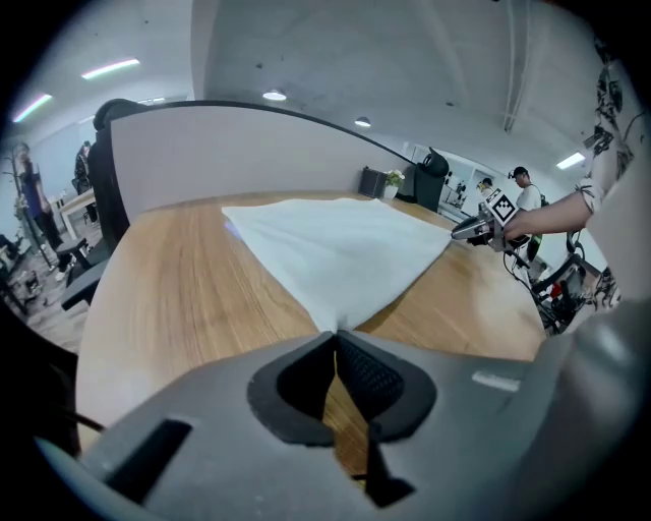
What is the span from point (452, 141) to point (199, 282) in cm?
620.3

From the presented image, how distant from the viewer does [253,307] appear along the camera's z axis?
130 millimetres

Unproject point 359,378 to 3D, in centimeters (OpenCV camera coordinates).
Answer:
(1.7, 7.2, 7.7)

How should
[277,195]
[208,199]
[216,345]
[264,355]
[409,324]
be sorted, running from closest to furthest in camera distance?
1. [264,355]
2. [216,345]
3. [409,324]
4. [208,199]
5. [277,195]

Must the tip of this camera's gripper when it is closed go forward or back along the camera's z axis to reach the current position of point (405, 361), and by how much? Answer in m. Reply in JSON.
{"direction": "back", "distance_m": 0.049}

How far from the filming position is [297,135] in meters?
0.39

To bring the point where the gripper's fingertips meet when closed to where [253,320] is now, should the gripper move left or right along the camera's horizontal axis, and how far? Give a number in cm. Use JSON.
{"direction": "left", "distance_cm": 7.5}

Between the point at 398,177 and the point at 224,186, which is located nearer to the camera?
the point at 224,186

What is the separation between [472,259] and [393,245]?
10.38 inches

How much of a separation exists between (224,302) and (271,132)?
451 mm

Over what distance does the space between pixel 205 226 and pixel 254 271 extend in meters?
0.16

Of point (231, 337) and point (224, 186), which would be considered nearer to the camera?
point (231, 337)

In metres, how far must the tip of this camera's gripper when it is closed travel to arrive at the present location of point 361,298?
0.06

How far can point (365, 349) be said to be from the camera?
0.08m

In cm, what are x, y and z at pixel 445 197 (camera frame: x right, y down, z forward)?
(195.4, -101.1, 218.1)

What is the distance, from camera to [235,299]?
132mm

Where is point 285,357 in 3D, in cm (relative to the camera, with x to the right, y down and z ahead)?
(-2.3, 5.2, 6.9)

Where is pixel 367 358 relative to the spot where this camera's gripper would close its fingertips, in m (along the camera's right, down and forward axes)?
(0.012, 0.001, -0.038)

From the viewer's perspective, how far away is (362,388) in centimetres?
7.4

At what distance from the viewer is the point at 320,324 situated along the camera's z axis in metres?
0.14

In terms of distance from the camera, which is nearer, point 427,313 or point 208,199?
point 427,313

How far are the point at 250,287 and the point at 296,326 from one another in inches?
2.56

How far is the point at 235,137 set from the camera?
295 millimetres

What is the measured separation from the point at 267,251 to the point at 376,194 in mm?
623

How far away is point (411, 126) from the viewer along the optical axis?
12.483 feet

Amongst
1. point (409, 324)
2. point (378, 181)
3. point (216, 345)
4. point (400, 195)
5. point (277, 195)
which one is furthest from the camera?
point (400, 195)

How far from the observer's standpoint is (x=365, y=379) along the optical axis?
2.84 inches
